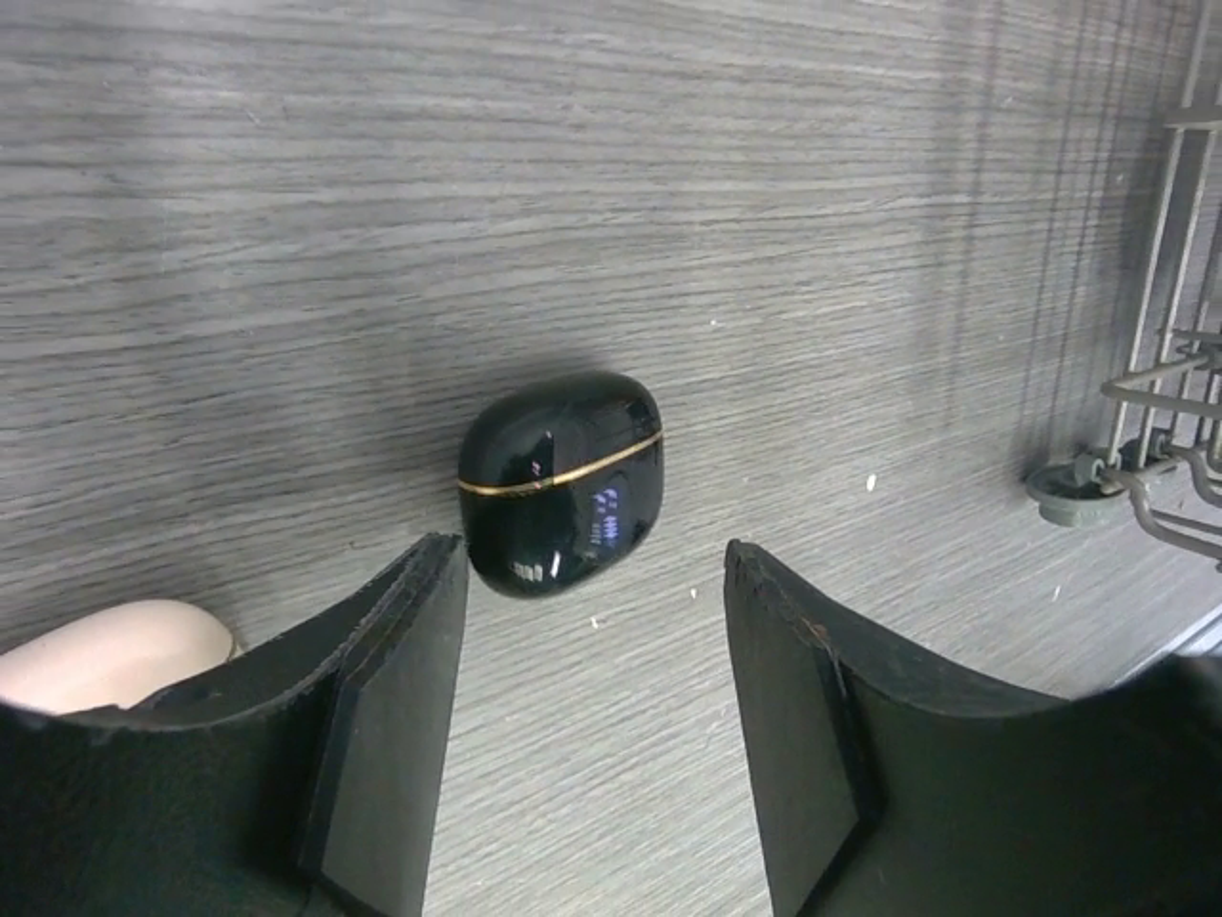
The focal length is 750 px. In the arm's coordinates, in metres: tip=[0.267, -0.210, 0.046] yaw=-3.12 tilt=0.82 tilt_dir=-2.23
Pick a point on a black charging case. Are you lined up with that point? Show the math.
Black charging case: at (562, 459)
Going straight down, the gripper lands at: (583, 547)
Gap right in the picture ≈ -0.004 m
Gap up in the picture ≈ 0.019 m
Picture right, in the arm's axes = (cos(yaw), sin(yaw)) = (cos(-3.12), sin(-3.12)) = (-1.000, -0.022)
Picture up, in the arm's axes = (-sin(yaw), cos(yaw)) = (0.022, -1.000)
Move = gap right × picture right + gap up × picture up = -0.004 × (-1.000, -0.022) + 0.019 × (0.022, -1.000) = (0.004, -0.019) m
Target = tip + move = (0.267, -0.210) + (0.004, -0.019) = (0.271, -0.229) m
Distance to move = √(0.004² + (-0.019)²) = 0.019 m
Lined up (within 0.02 m)? 0.019 < 0.02, so yes
